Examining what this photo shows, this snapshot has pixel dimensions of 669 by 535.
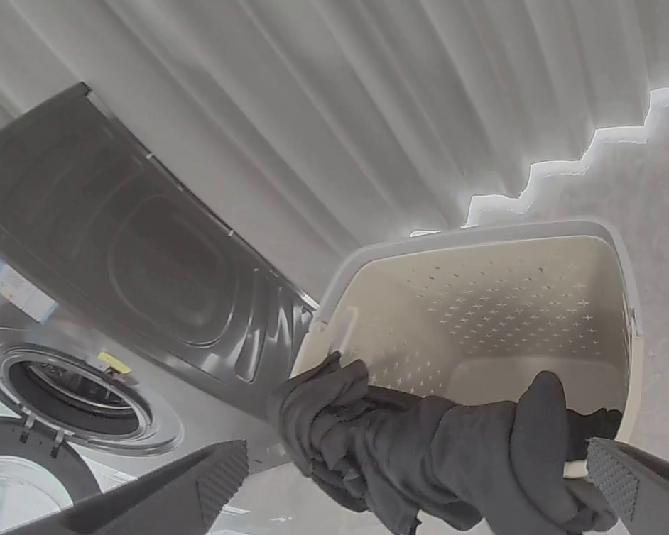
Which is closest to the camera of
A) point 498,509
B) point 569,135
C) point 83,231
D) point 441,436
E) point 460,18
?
point 498,509

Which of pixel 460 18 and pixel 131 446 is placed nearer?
pixel 460 18

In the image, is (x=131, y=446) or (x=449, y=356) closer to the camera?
(x=449, y=356)

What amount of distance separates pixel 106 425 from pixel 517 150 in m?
1.165

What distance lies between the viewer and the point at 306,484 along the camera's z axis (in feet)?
2.543

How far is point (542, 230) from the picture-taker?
1.180ft

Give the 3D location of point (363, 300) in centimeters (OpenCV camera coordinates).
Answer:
(4.3, 4.9, 54.6)

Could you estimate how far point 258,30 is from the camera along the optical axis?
0.677 meters

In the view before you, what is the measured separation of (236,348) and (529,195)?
78.2 cm

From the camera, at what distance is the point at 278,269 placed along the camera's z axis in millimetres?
955

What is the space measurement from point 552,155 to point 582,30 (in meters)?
0.325

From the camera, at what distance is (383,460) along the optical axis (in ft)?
1.109

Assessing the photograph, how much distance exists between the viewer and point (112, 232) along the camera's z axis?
58.6cm

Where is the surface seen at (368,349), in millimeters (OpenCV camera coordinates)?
(48, 122, 544)

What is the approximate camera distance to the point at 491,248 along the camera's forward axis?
41.5cm

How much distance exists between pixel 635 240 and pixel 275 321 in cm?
80.3

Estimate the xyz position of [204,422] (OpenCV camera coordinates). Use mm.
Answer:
(-252, 289, 670)

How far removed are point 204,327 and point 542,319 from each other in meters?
0.572

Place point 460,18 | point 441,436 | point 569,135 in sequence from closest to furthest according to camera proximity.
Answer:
point 441,436, point 460,18, point 569,135

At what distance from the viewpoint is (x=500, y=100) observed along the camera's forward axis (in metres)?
0.709

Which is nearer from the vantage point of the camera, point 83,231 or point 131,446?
point 83,231

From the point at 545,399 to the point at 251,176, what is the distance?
78.5 cm

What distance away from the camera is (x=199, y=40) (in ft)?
2.035
